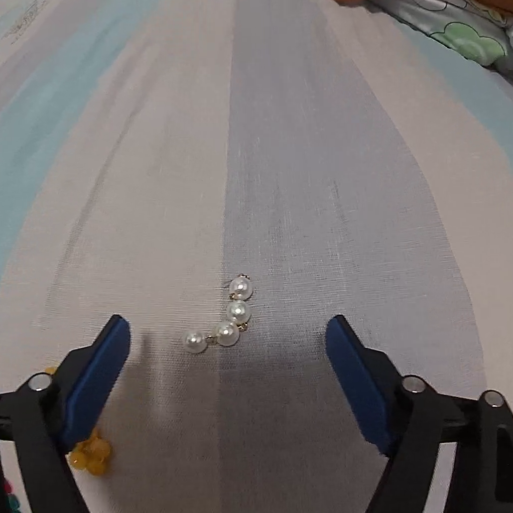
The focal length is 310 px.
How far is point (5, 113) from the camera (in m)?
0.28
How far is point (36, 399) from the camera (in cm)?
6.0
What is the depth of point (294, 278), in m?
0.16
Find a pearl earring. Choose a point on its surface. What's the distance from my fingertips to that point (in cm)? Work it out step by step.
Where the fingertips would meet: at (233, 327), depth ≈ 12.9 cm
Pearl earring: at (227, 332), depth ≈ 14.6 cm
Forward = object depth - fingertip depth = 14.6 - 12.9 = 1.7 cm
Right of the fingertips ≈ -0.3 cm
Down from the fingertips ≈ 0.7 cm
Total distance = √(forward² + right² + down²) = √(1.7² + (-0.3)² + 0.7²) = 1.9 cm
